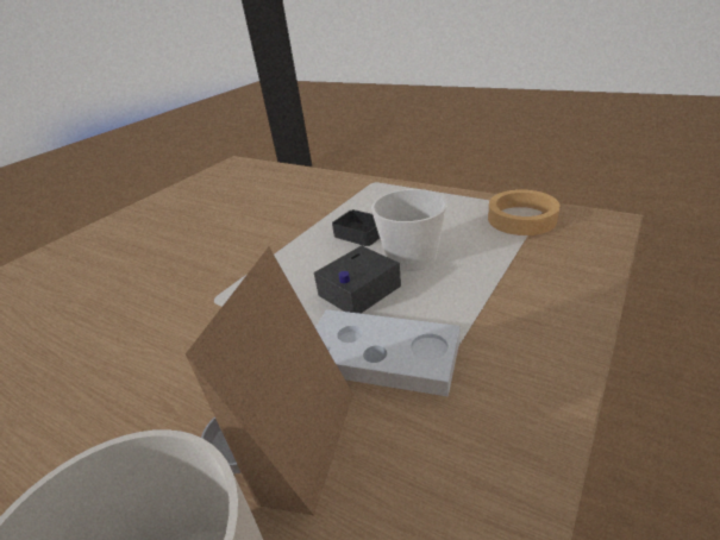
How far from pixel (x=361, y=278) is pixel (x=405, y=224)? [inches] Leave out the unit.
3.2
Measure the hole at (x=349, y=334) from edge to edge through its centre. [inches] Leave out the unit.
1.0
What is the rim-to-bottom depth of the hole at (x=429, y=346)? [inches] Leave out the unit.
0.2
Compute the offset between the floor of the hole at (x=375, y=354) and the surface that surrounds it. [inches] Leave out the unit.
0.6
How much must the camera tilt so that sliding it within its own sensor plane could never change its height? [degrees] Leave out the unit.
57
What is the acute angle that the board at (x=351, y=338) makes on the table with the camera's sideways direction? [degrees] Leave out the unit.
18
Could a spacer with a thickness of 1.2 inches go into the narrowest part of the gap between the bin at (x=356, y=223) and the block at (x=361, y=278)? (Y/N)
Y
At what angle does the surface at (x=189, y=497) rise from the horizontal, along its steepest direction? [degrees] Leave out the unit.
88
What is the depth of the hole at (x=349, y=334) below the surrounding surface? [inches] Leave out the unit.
0.3
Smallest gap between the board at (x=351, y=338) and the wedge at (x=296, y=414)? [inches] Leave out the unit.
0.6
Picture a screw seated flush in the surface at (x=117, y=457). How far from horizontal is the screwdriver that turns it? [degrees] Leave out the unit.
0
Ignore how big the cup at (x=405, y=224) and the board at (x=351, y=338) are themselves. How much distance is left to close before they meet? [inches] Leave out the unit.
4.2
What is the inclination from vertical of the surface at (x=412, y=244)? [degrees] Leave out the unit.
10
